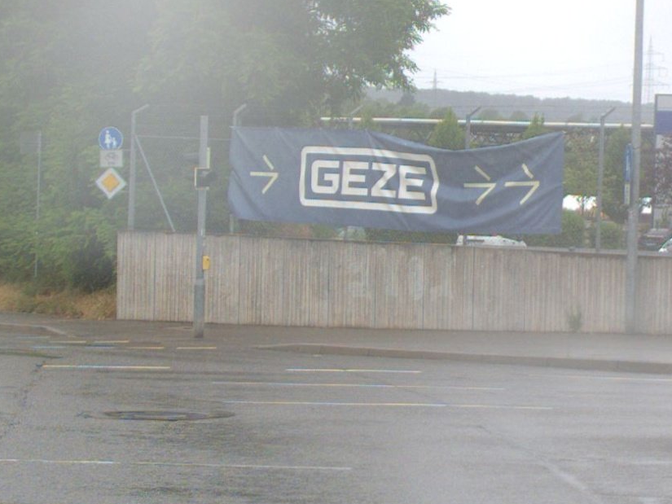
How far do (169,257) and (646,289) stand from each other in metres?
10.1

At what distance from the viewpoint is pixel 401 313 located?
43.0 meters

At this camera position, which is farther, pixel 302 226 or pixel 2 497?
pixel 302 226

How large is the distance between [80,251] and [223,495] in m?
39.5

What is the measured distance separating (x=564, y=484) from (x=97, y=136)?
3874 centimetres

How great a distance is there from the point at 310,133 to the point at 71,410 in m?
20.7

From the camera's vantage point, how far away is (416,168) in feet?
141

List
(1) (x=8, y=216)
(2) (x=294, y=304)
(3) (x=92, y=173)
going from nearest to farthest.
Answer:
(2) (x=294, y=304), (3) (x=92, y=173), (1) (x=8, y=216)

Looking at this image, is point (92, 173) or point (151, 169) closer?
point (151, 169)

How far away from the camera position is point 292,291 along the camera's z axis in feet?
147

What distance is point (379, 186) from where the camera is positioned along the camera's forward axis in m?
43.5

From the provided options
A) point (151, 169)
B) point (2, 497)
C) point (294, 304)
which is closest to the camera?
point (2, 497)

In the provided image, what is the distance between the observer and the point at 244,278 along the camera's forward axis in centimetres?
4541

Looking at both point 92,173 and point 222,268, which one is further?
point 92,173

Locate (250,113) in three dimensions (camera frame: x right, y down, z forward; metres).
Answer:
(-1.54, -2.48, 50.28)

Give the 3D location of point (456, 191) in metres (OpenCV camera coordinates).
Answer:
(1.82, -0.90, 42.30)

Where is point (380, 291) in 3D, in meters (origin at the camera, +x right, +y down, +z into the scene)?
(0.70, 0.61, 43.40)

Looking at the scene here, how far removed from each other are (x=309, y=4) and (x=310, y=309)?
7.76 m

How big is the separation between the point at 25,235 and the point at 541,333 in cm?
2410

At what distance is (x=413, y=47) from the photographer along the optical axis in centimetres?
4971

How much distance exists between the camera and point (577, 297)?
40.5 m

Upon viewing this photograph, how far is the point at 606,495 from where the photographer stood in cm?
1649

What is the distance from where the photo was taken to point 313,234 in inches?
1749
